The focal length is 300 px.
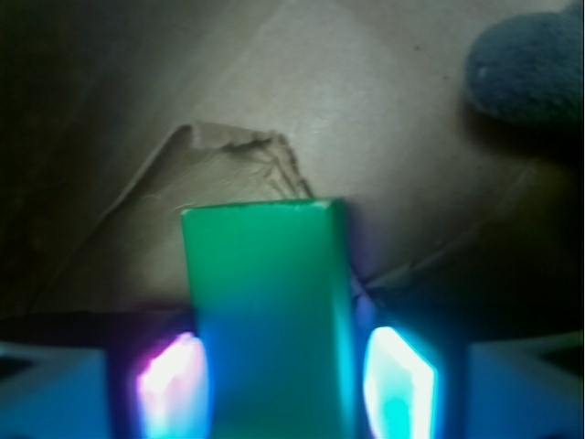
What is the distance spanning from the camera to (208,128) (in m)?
0.079

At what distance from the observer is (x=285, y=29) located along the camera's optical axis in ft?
0.237

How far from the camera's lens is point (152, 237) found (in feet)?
0.284

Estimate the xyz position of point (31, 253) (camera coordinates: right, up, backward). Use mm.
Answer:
(-84, -10, -96)

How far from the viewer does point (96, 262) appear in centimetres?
9.3

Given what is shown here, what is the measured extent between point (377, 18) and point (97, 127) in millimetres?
80

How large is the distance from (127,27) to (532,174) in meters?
0.109

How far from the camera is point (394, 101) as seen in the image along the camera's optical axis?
68 millimetres

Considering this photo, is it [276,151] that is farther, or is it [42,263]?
[42,263]

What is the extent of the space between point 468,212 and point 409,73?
34 millimetres

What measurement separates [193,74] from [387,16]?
0.050 metres

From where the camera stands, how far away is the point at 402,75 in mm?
67

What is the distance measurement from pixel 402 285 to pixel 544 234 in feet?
0.109

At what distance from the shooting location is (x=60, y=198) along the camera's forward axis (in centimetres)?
9.1

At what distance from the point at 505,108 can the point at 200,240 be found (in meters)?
0.076

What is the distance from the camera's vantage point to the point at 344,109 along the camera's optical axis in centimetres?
7.1

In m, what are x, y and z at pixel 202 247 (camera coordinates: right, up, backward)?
(-0.019, -0.006, -0.074)

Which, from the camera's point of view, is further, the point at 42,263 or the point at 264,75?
the point at 42,263

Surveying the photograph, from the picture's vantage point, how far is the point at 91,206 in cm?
8.9

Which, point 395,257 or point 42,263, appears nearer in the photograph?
point 395,257

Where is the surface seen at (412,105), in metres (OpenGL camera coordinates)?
(0.031, 0.027, -0.067)
